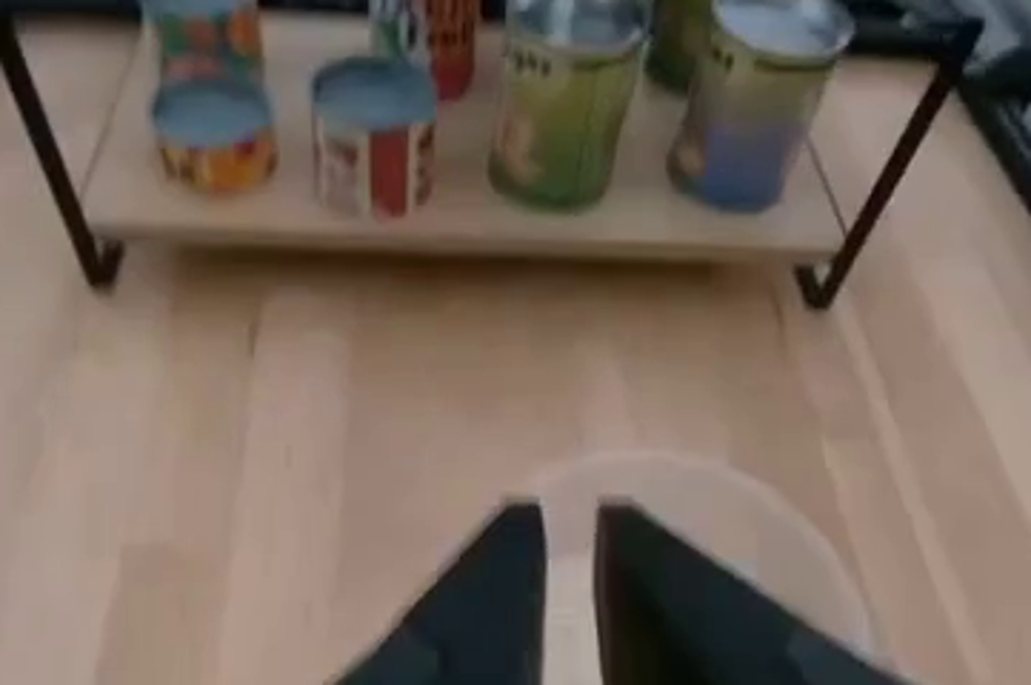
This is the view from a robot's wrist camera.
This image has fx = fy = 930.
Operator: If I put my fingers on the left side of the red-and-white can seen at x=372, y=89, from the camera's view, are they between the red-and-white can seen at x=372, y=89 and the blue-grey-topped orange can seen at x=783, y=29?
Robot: No.
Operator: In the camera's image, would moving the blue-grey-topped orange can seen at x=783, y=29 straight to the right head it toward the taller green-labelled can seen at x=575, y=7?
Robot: No.
